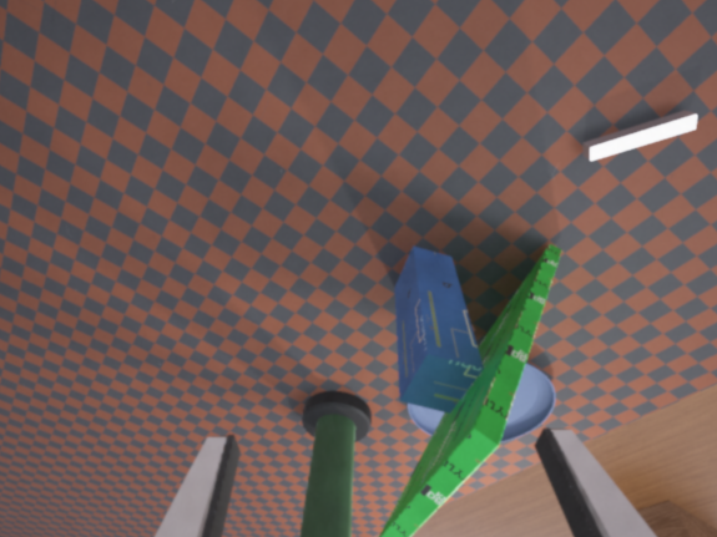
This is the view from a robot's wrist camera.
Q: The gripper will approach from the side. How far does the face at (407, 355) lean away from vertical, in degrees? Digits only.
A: 0
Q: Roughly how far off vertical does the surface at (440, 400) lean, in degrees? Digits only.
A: 90
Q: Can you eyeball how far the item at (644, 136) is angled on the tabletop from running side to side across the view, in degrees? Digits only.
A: 20
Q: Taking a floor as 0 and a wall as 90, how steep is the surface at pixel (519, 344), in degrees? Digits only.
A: 90
